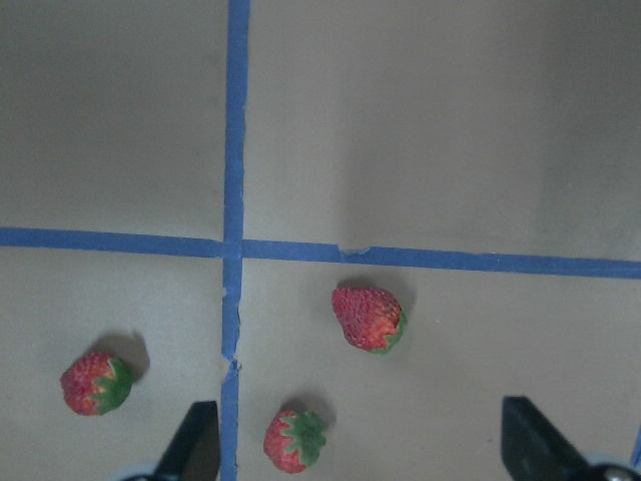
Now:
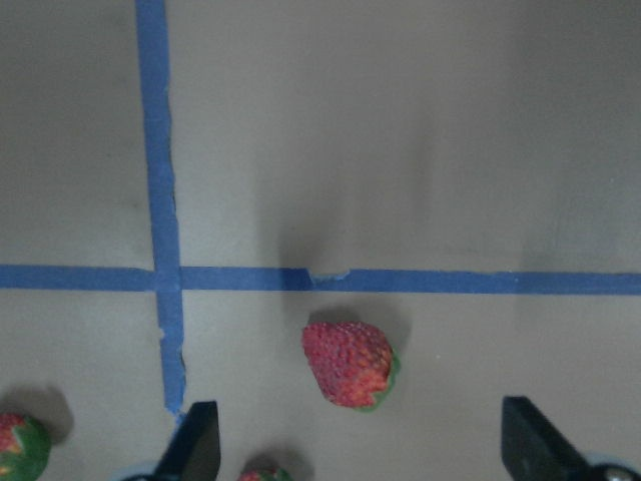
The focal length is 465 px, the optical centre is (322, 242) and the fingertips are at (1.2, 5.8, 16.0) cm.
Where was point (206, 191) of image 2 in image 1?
[267, 183]
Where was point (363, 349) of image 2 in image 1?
[379, 302]
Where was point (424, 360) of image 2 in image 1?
[426, 322]
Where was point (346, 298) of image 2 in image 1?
[366, 269]
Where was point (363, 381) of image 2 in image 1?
[379, 326]
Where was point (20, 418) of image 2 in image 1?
[111, 356]
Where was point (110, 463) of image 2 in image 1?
[173, 401]
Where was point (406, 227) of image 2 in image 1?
[413, 216]
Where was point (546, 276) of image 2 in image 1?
[522, 258]
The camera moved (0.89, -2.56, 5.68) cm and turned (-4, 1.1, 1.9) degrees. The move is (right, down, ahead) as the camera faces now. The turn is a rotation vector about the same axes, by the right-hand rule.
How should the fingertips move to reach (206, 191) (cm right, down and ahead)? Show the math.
Same point in image 1: (267, 183)
Lens distortion: small
Corrected for the turn = (267, 183) rotated by (4, -1.1, -1.9) degrees = (255, 152)
Disparity in x = 255 − 206 = 49 px
Pixels from centre = 255 − 322 = -67 px
Depth = (focal length × move right − pixels from centre × move ahead) ÷ disparity = (465 × 0.89 − (-67) × 5.68) ÷ 49 = (413.85 − (-380.56)) ÷ 49 = 794.41 ÷ 49 = 16.2 cm
Right of the camera = (x − centre x) × depth ÷ focal length = (206 − 322) × 16.2 ÷ 465 = -4.0 cm
Down from the camera = (y − centre y) × depth ÷ focal length = (191 − 242) × 16.2 ÷ 465 = -1.8 cm
From the fingertips = (right, down, depth) − fingertips = (-4.0, -1.8, 16.2) − (1.2, 5.8, 16.0) = (-5.2, -7.6, 0.2) cm
If I closed now, would that point be between the fingertips? no
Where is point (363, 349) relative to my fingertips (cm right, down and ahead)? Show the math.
Same point in image 1: (379, 302)
Lens distortion: small
Corrected for the turn = (379, 302) rotated by (4, -1.1, -1.9) degrees = (371, 267)
Disparity in y = 267 − 349 = -82 px
Pixels from centre = 267 − 242 = 25 px
Depth = (focal length × move down − pixels from centre × move ahead) ÷ disparity = (465 × (-2.56) − 25 × 5.68) ÷ (-82) = (-1190.4 − 142) ÷ (-82) = -1332.4 ÷ (-82) = 16.2 cm
Right of the camera = (x − centre x) × depth ÷ focal length = (363 − 322) × 16.2 ÷ 465 = 1.4 cm
Down from the camera = (y − centre y) × depth ÷ focal length = (349 − 242) × 16.2 ÷ 465 = 3.7 cm
From the fingertips = (right, down, depth) − fingertips = (1.4, 3.7, 16.2) − (1.2, 5.8, 16.0) = (0.2, -2.1, 0.2) cm
If I closed now, would that point be between the fingertips? no
